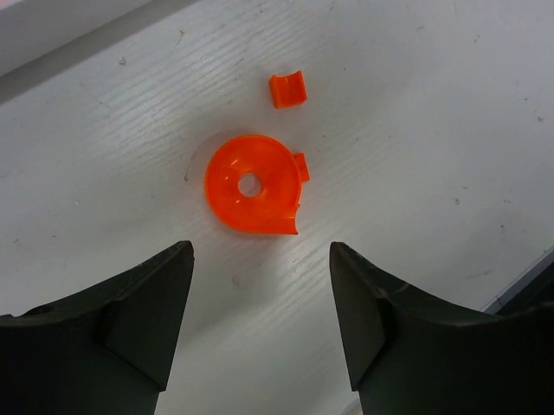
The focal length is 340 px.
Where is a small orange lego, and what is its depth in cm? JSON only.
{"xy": [287, 88], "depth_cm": 18.0}
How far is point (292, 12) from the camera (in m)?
0.18
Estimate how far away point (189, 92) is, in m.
0.17
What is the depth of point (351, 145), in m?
0.20
